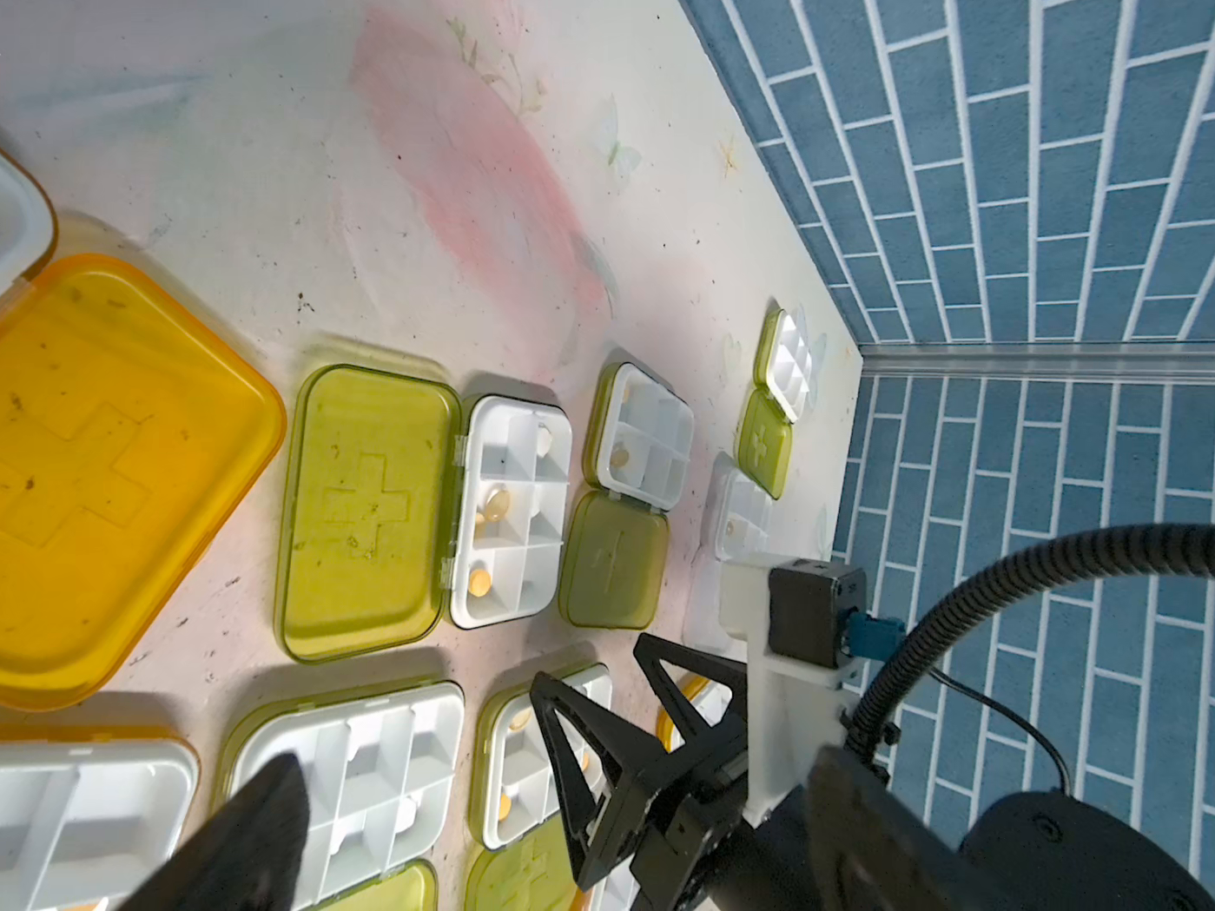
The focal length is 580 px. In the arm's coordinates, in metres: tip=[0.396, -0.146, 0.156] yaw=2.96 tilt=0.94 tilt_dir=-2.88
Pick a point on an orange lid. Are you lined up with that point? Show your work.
Orange lid: pixel (12, 482)
Spot straight below the gripper: (207, 567)
Offset right in the image ≈ -0.043 m
Offset up in the image ≈ 0.033 m
Image right, in the arm's axes = (cos(yaw), sin(yaw)) = (cos(2.96), sin(2.96)) = (-0.984, 0.181)
Image up, in the arm's axes = (-sin(yaw), cos(yaw)) = (-0.181, -0.984)
Move = offset right · image right + offset up · image up = -0.043 · (-0.984, 0.181) + 0.033 · (-0.181, -0.984) = (0.036, -0.040) m
Goal = tip + move = (0.396, -0.146) + (0.036, -0.040) = (0.432, -0.186) m
Distance to move = √(0.036² + (-0.040)²) = 0.054 m
Lined up (within 0.02 m)? 0.054 ≥ 0.02, so no
